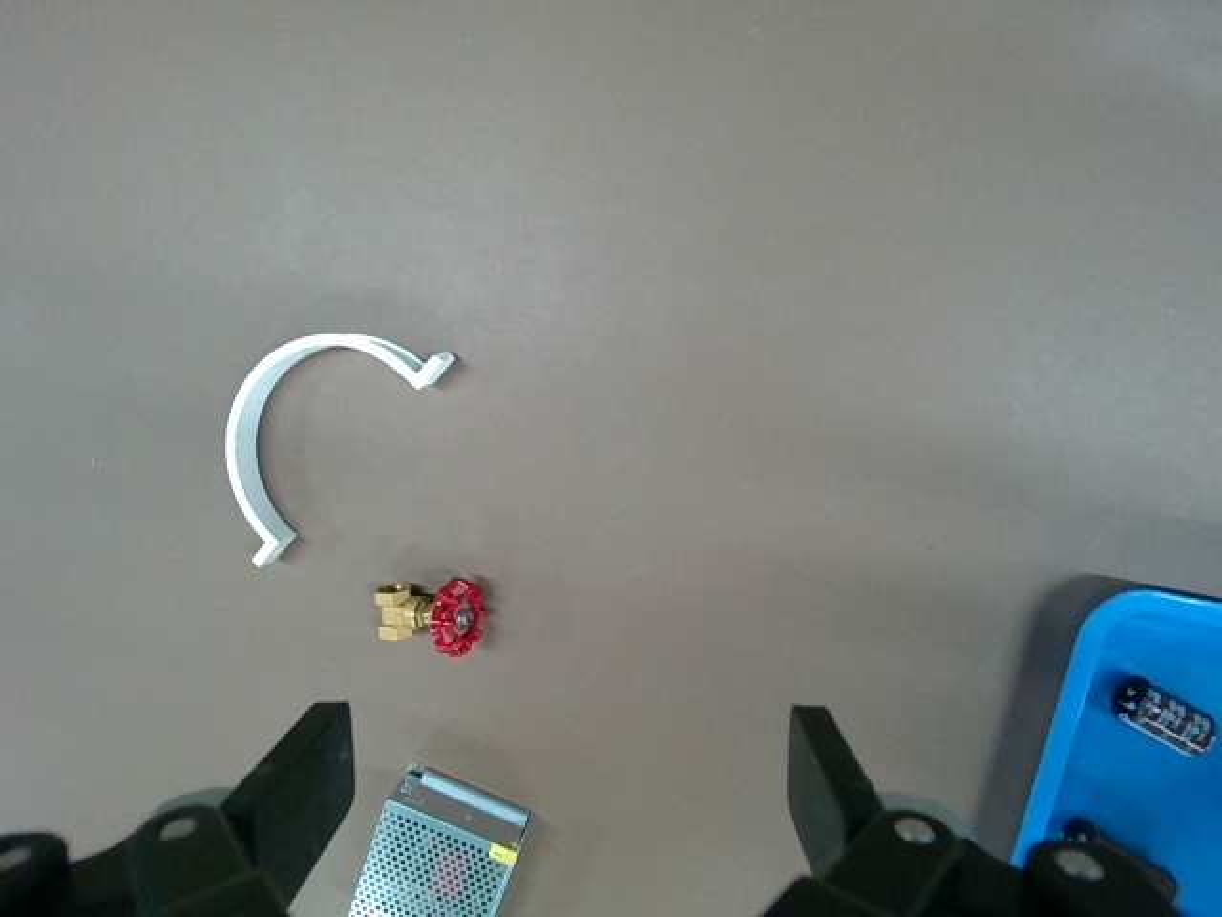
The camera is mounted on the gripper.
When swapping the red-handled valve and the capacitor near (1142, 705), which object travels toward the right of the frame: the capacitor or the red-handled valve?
The red-handled valve
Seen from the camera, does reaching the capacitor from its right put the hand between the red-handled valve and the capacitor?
No
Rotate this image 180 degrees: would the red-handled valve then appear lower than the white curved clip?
No
